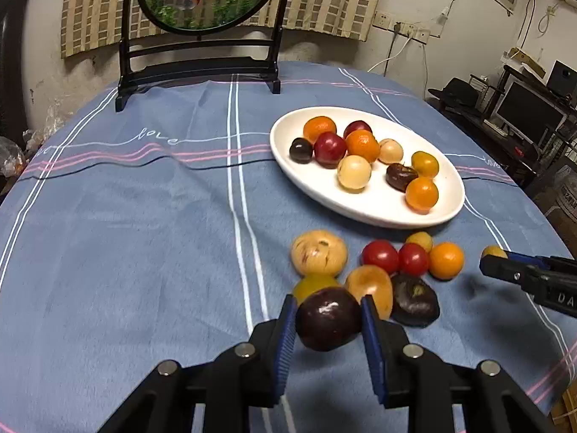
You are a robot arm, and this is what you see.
Prompt: the spot where the white plate near (380,205) is: what camera-relative move (left/right, up/down, forward/back) gets the dark purple fruit near (328,317) there? Round it.
Response: Right by 6 centimetres, up by 7 centimetres, forward by 17 centimetres.

Prompt: Is the width of the dark purple fruit near (328,317) greater than 2 centimetres?
Response: Yes.

